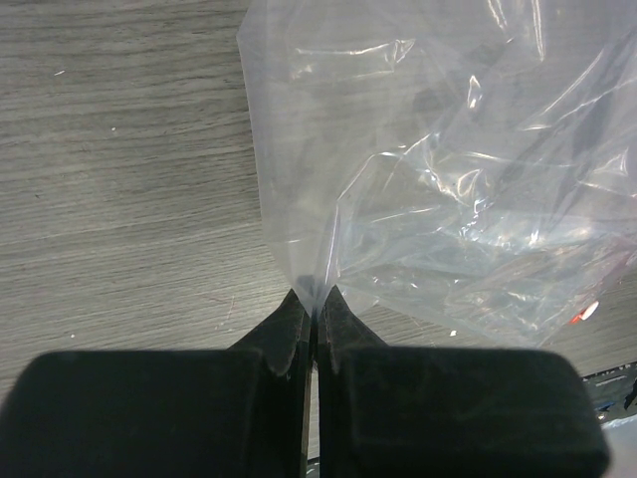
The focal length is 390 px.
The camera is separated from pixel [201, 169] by 15.3cm.
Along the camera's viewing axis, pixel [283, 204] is 17.1cm out.
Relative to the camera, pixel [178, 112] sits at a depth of 13.9cm.
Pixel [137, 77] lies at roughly 12.9cm from the camera.
